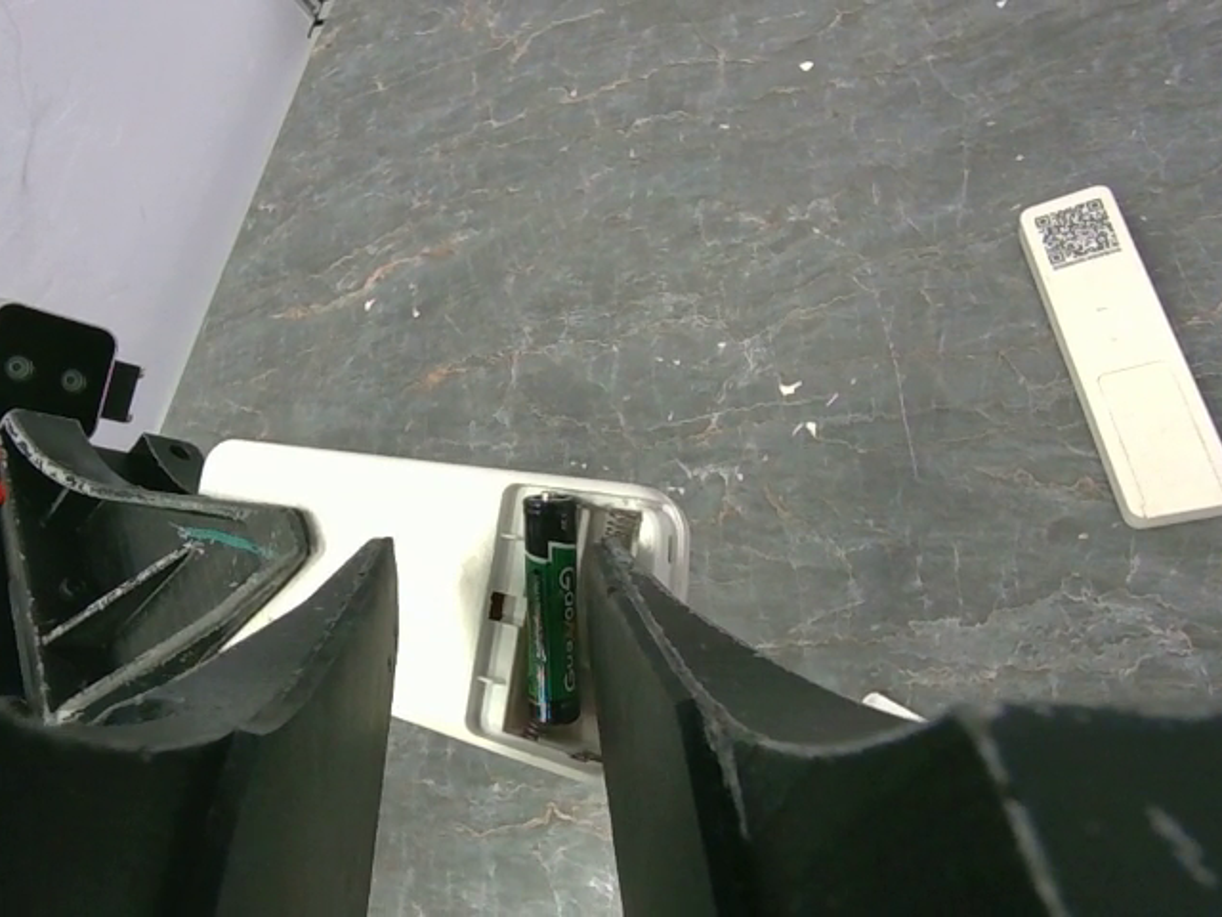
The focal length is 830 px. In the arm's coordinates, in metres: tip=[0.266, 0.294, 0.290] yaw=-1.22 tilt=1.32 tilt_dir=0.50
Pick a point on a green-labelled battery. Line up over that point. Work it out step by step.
Green-labelled battery: at (548, 507)
Where the gripper would land: (517, 565)
Error right in the image ≈ 0.010 m
Error up in the image ≈ 0.007 m
Image right, in the arm's axes = (cos(yaw), sin(yaw)) = (cos(-1.22), sin(-1.22)) = (0.344, -0.939)
Image up, in the arm's axes = (-sin(yaw), cos(yaw)) = (0.939, 0.344)
Move = error right * image right + error up * image up = 0.010 * (0.344, -0.939) + 0.007 * (0.939, 0.344) = (0.010, -0.007) m
New position = tip + move = (0.266, 0.294) + (0.010, -0.007) = (0.276, 0.287) m
Length of the move = sqrt(0.010^2 + (-0.007)^2) = 0.012 m
Lined up before the move (within 0.02 m)? 0.012 < 0.02, so yes
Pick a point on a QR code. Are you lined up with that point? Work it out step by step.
QR code: at (1075, 228)
Where the gripper would land: (517, 565)
Error right in the image ≈ 0.144 m
Error up in the image ≈ 0.188 m
Image right, in the arm's axes = (cos(yaw), sin(yaw)) = (cos(-1.22), sin(-1.22)) = (0.344, -0.939)
Image up, in the arm's axes = (-sin(yaw), cos(yaw)) = (0.939, 0.344)
Move = error right * image right + error up * image up = 0.144 * (0.344, -0.939) + 0.188 * (0.939, 0.344) = (0.226, -0.071) m
New position = tip + move = (0.266, 0.294) + (0.226, -0.071) = (0.492, 0.223) m
Length of the move = sqrt(0.226^2 + (-0.071)^2) = 0.237 m
Lined up (within 0.02 m)? 0.237 >= 0.02, so no
